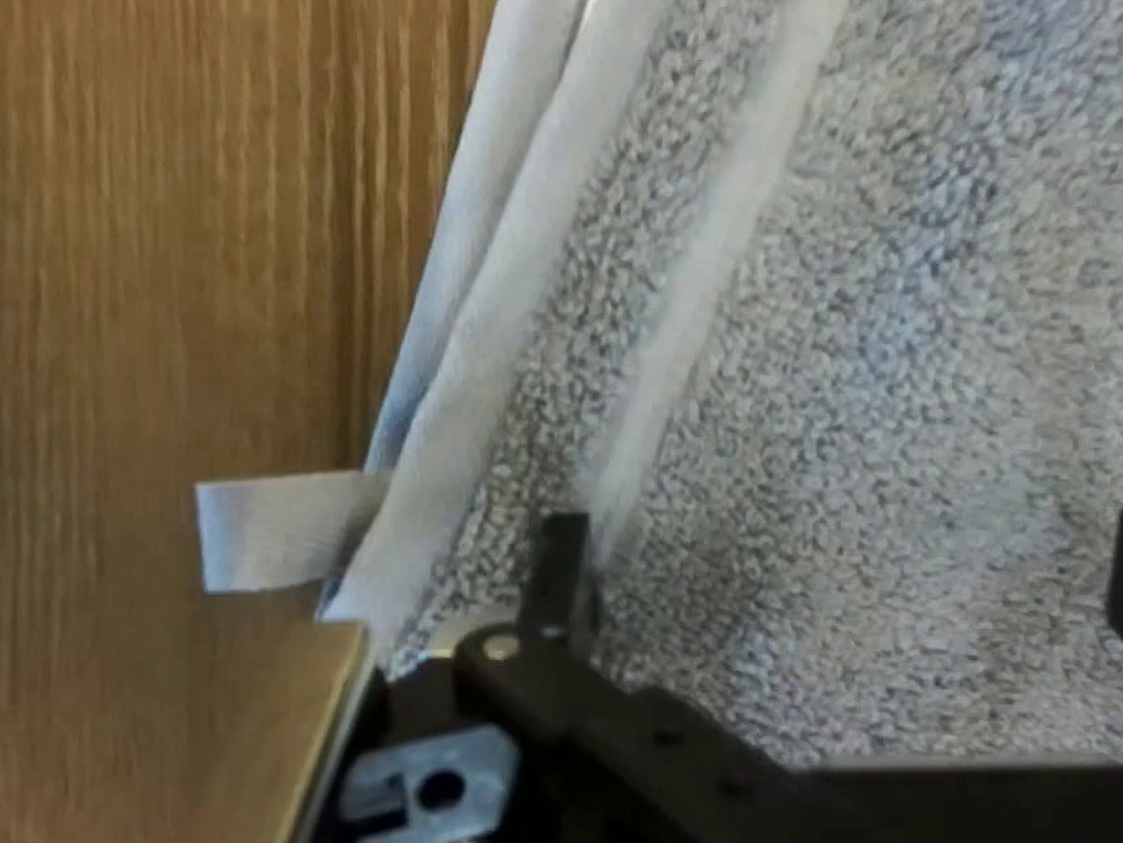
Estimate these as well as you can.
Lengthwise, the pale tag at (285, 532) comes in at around 1 in.
